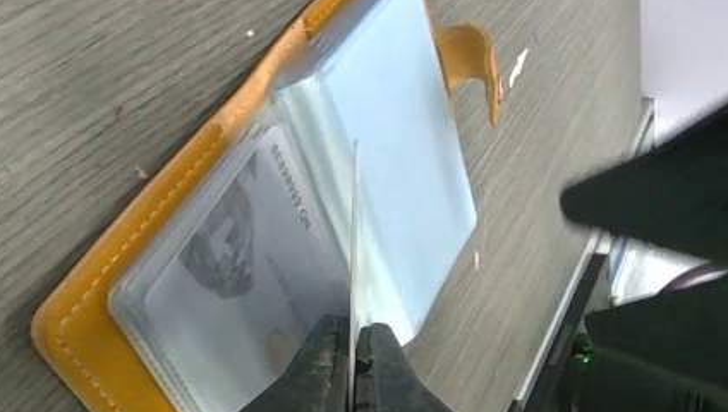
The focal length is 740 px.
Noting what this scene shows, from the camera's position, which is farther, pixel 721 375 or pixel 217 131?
pixel 721 375

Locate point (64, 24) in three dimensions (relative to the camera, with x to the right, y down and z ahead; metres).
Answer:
(-0.051, -0.030, 0.126)

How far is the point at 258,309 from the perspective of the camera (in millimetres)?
159

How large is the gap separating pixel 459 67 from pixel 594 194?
72 millimetres

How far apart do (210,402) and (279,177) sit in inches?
1.97

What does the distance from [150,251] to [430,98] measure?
0.10 m

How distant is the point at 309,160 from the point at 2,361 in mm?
80

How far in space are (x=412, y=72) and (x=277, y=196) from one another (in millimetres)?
62

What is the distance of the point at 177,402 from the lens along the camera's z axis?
0.14 m

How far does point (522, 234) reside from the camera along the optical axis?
0.35m

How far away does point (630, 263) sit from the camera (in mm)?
549

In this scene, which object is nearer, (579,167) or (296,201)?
(296,201)

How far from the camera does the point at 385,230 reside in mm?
202

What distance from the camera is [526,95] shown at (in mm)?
344

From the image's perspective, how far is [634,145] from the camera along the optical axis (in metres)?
0.58

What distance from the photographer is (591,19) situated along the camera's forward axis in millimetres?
439

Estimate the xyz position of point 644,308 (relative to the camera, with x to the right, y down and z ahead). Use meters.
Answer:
(0.087, 0.032, 0.229)

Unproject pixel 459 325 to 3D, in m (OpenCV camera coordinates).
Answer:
(0.038, 0.047, 0.292)

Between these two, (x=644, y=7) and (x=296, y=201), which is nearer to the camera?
(x=296, y=201)

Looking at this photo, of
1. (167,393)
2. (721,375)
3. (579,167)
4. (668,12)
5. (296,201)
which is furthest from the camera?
(668,12)

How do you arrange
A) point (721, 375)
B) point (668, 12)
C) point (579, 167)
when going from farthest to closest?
point (668, 12), point (579, 167), point (721, 375)

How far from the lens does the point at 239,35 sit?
6.51 inches

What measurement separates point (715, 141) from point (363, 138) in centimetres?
8.6
